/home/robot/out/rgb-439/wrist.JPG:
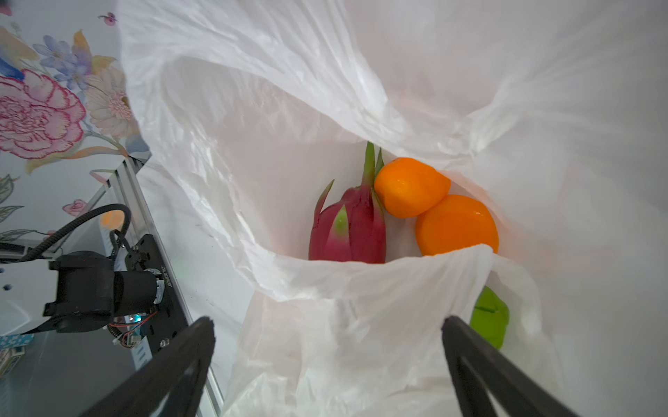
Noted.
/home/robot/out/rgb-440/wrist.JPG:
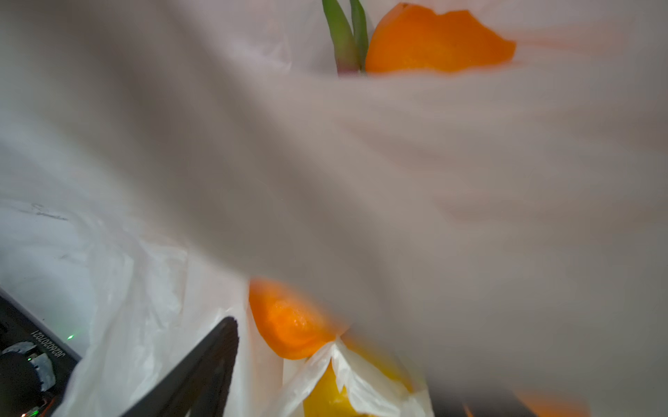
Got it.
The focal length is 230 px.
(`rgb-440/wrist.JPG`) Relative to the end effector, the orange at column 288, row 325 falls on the left.
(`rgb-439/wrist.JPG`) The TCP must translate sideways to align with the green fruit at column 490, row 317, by 137 mm to the right.
